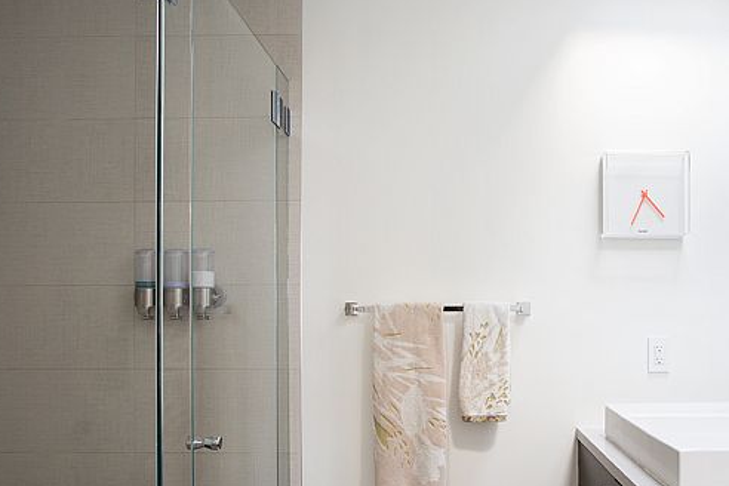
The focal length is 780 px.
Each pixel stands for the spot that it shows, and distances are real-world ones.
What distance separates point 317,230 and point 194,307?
100 cm

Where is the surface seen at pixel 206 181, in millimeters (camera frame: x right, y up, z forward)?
(-335, 128, 1738)

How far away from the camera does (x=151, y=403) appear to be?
1472 millimetres

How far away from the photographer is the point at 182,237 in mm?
1591

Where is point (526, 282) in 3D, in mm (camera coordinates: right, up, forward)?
(536, -130, 2547)

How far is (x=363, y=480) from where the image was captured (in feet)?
8.31

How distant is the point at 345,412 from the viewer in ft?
8.40

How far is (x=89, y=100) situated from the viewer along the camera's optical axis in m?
1.52

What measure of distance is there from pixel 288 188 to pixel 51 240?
1.17 m

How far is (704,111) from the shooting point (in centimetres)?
256

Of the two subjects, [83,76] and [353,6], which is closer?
[83,76]

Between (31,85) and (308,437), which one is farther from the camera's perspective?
(308,437)

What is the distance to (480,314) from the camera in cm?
248

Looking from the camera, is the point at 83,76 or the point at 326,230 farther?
the point at 326,230

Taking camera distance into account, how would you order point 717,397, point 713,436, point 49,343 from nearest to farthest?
point 49,343 < point 713,436 < point 717,397

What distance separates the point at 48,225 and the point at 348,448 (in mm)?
1365

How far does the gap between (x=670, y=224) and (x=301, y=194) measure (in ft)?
3.97

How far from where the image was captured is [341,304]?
2.59 meters

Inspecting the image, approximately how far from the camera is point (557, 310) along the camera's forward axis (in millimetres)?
2533

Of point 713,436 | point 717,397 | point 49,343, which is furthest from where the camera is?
point 717,397

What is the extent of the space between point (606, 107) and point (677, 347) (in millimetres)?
827

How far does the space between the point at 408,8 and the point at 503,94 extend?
0.42 m

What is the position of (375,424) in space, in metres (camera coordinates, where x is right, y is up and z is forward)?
(0.04, -0.58, 2.47)
